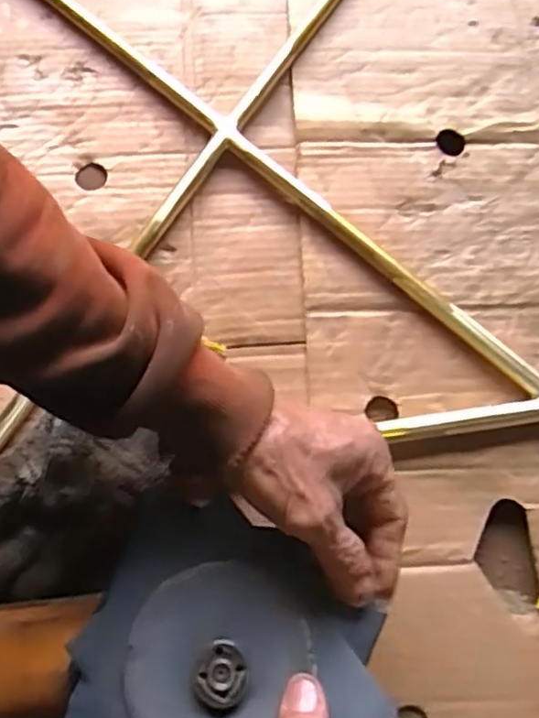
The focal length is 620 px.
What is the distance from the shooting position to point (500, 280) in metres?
0.50

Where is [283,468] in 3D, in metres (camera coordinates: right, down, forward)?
(0.006, 0.051, 0.339)

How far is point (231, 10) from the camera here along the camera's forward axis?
51.6 cm

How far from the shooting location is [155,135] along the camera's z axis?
1.631 ft

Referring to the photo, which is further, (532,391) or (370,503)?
(532,391)

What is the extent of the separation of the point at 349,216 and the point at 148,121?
0.19 m

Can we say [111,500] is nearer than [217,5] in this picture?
Yes

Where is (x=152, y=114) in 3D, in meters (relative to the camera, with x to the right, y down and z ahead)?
(-0.101, -0.210, 0.499)

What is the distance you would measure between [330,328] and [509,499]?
6.72 inches

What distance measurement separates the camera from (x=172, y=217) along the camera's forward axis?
1.607 feet

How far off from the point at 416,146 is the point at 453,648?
0.36m

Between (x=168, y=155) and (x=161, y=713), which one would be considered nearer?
(x=161, y=713)

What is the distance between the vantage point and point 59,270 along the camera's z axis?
0.29 m

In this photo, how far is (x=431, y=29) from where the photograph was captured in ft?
1.72

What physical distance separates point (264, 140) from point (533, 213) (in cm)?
23.1

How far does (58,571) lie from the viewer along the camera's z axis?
43.7 cm

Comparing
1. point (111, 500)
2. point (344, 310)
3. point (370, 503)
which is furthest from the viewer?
point (344, 310)

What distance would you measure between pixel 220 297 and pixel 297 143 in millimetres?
147

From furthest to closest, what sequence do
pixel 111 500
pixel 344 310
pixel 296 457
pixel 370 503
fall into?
pixel 344 310 > pixel 111 500 > pixel 370 503 > pixel 296 457

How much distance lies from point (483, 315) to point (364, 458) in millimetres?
192

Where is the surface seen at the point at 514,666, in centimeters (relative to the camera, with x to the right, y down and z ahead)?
(15.6, 18.8, 45.6)

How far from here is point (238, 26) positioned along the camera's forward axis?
51.4cm

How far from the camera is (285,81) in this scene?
510mm
